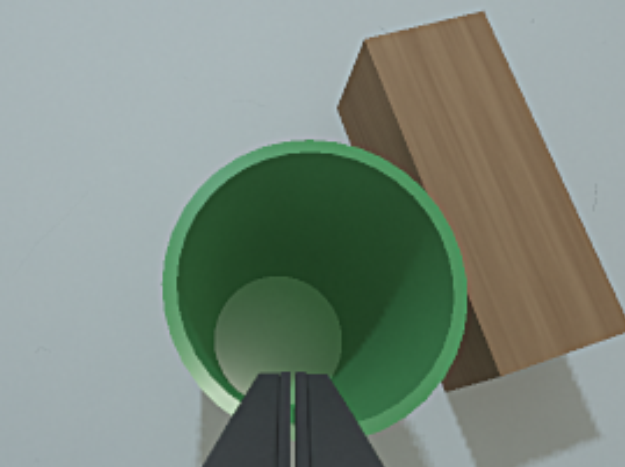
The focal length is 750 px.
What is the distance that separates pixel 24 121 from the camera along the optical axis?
0.815 feet

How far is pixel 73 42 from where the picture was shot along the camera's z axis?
0.850 feet

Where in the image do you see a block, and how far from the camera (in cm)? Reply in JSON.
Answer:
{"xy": [486, 194], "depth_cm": 21.4}

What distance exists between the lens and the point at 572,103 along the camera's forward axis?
0.282 m

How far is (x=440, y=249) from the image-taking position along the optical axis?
17.0 cm

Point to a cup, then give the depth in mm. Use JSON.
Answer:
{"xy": [317, 279], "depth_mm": 237}

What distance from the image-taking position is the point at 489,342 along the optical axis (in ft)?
0.661

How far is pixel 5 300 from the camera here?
0.231 metres

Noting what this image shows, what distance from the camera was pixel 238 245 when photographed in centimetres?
20.4

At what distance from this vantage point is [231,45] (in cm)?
26.8
